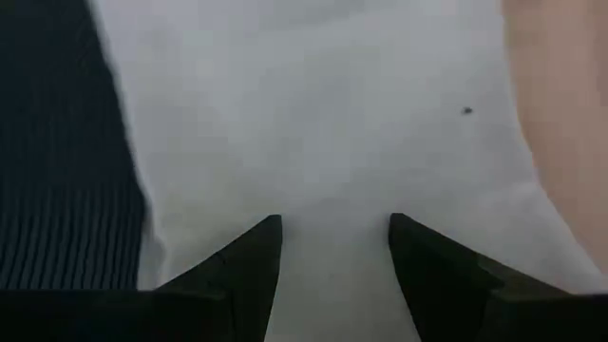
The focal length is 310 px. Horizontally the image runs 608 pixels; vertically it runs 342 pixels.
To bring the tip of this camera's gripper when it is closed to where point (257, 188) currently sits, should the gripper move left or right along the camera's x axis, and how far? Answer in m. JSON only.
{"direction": "left", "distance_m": 0.027}

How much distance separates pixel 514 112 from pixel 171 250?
0.13 meters

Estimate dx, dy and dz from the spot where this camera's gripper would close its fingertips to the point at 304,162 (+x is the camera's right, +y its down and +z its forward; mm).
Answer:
(-10, -22, 0)

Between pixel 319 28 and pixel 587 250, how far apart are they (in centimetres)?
11.5

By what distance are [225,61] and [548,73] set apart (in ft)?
0.36

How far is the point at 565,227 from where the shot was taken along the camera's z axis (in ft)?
0.33

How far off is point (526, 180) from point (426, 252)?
2.03 inches

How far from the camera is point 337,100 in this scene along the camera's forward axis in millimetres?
110

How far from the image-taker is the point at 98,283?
116mm

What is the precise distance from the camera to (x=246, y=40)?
11.2cm

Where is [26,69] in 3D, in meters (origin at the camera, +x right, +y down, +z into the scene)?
(-0.105, -0.039, 0.115)

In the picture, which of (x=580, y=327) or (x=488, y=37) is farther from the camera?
(x=488, y=37)

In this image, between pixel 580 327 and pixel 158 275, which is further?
pixel 158 275

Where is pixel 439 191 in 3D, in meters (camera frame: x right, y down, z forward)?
(0.047, 0.007, 0.106)

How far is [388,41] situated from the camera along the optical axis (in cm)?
10.7

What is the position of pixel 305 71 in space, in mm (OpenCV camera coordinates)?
(0, -36, 111)

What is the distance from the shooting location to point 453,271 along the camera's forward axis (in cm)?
6.8

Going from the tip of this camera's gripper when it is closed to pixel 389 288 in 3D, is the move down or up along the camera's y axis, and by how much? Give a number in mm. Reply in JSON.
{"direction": "down", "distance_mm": 20}

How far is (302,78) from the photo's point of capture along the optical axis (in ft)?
0.36

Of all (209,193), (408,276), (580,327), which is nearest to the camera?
(580,327)

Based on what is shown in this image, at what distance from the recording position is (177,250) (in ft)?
0.37

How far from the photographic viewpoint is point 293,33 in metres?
0.11

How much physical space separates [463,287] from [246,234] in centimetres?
5.5

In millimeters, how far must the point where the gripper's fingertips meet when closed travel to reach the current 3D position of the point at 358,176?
19

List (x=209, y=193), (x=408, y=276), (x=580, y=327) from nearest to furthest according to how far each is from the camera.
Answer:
(x=580, y=327), (x=408, y=276), (x=209, y=193)

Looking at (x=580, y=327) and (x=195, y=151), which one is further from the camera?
(x=195, y=151)

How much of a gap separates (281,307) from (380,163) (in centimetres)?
6.0
